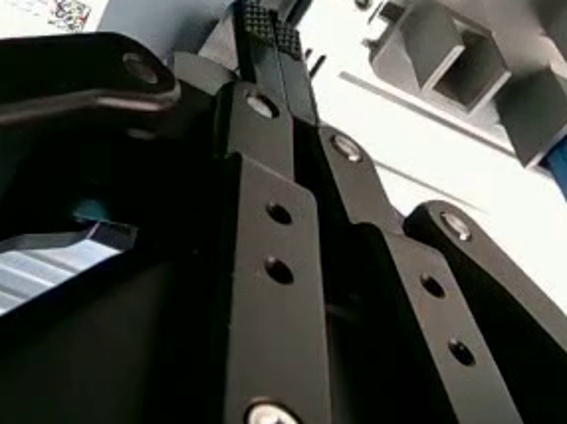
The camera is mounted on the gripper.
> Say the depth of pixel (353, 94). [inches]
16.2 inches.
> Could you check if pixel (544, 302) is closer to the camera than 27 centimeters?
Yes.
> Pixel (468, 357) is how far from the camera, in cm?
9.1 centimeters.
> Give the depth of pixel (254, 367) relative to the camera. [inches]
2.8 inches.
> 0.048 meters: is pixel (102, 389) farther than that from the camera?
Yes.
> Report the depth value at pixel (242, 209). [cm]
9.2 centimeters.
